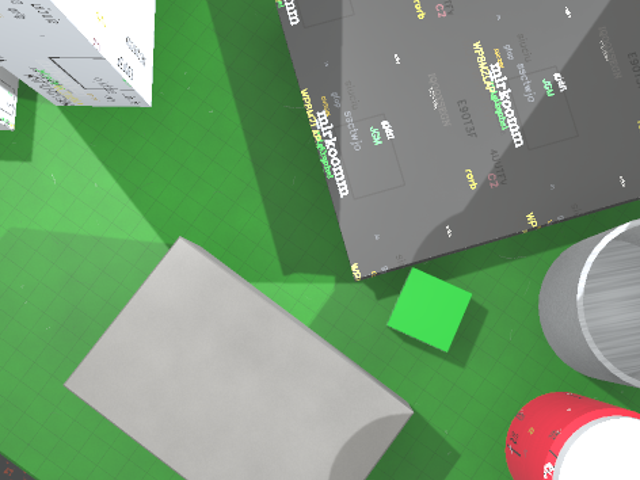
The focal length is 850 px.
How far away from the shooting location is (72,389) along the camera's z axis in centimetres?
43.0

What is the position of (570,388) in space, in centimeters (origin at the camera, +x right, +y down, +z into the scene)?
(14.4, 8.5, 47.7)

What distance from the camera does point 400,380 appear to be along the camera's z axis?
18.99 inches

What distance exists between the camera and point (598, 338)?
1.560ft

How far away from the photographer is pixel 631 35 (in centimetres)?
46.7

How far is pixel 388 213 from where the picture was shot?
0.46 m

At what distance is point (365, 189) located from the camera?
0.47 metres

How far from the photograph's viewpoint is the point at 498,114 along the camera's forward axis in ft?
1.53

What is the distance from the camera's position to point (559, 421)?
39.0 centimetres

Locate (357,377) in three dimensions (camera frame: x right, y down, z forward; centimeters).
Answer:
(1.9, 6.9, 42.3)

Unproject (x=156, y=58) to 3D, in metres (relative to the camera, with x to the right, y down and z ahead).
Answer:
(-0.096, -0.107, 0.509)

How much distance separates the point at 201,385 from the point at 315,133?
14.9cm

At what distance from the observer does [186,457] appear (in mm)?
423
